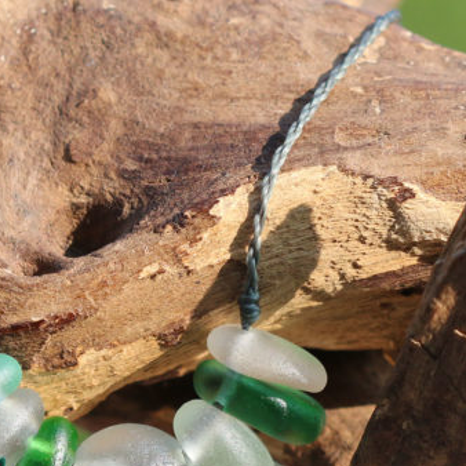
(1) What's the depth of the gray braided cord at (286, 148) in this frame? (in m) Answer in JSON.
Solution: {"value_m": 0.203}
(2) From this vantage point, how far off is the weathered wood at (462, 348)? (in m) Answer in JSON.
Solution: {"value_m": 0.191}
(3) distance the weathered wood at (462, 348) and the green glass bead at (261, 403)
(in m) Answer in JSON.
Solution: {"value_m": 0.029}
(4) Estimate the distance that separates the spot at (458, 321) and the gray braided cord at (286, 148). (in m) Answer in JSON.
Solution: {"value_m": 0.032}
